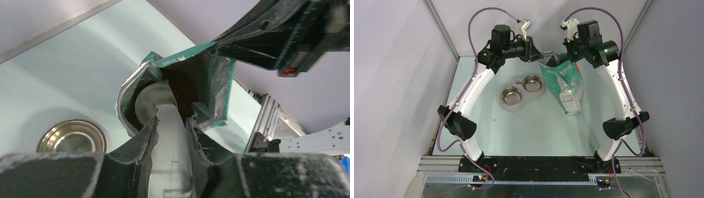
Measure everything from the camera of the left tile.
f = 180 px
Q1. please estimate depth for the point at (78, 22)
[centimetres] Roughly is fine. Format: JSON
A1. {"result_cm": 56}

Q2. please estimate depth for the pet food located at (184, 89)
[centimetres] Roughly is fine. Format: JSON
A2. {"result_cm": 27}

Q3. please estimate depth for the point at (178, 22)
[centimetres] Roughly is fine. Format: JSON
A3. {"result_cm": 80}

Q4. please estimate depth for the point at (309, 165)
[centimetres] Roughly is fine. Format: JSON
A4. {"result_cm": 3}

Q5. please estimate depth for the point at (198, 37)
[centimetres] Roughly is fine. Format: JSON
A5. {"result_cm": 80}

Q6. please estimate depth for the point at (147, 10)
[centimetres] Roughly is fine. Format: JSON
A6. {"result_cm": 70}

